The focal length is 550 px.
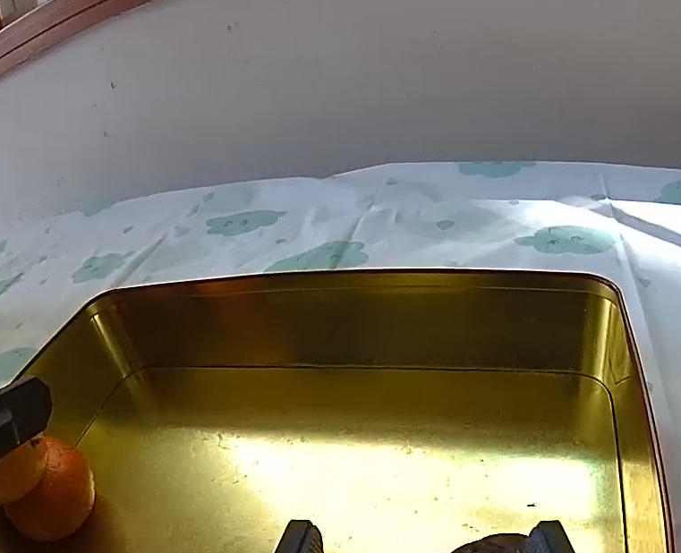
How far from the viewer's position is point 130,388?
0.265 meters

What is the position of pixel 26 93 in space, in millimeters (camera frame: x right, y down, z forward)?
(-476, -298, 707)

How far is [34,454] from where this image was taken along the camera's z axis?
0.589 feet

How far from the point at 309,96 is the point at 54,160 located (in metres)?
0.430

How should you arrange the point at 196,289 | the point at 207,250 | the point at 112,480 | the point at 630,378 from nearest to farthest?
the point at 630,378, the point at 112,480, the point at 196,289, the point at 207,250

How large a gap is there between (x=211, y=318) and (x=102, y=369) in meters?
0.068

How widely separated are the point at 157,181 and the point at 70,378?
51.8 centimetres

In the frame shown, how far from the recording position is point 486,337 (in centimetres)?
21.7

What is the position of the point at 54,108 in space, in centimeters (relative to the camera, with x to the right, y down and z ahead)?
(-42.0, -26.3, 70.7)

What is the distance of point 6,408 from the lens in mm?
148

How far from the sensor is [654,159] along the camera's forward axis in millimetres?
488

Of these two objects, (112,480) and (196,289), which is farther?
(196,289)

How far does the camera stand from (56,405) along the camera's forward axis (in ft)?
0.740

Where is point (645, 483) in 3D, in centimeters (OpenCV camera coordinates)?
(7.6, 5.0, 11.5)

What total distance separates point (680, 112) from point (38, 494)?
581mm

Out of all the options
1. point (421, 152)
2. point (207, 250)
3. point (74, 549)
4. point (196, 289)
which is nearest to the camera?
point (74, 549)

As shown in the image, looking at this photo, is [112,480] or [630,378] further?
[112,480]

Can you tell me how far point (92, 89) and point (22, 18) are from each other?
0.178 meters

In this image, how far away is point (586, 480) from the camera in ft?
0.533

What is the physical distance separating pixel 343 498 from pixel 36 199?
2.724 ft

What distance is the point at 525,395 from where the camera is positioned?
205 millimetres

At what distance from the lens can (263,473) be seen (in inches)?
7.76

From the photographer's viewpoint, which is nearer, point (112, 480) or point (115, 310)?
point (112, 480)
